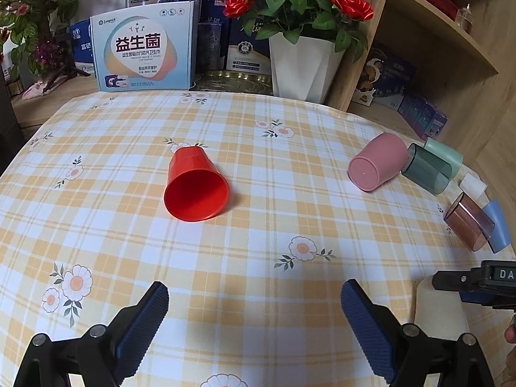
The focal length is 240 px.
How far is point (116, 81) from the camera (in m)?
0.47
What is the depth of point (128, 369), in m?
0.06
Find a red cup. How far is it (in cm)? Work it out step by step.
Pixel: (195, 185)
Opposite edges: (167, 178), (231, 191)
Apparent span = sqrt((231 - 167)^2 + (191 - 178)^2) = 65 px
True span: about 6.5 cm
Distance from the camera = focal length * true span / apparent span = 240 * 6.5 / 65 = 24.0 cm
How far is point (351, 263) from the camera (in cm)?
24.7
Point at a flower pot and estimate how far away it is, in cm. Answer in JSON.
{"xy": [302, 66], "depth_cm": 39.8}
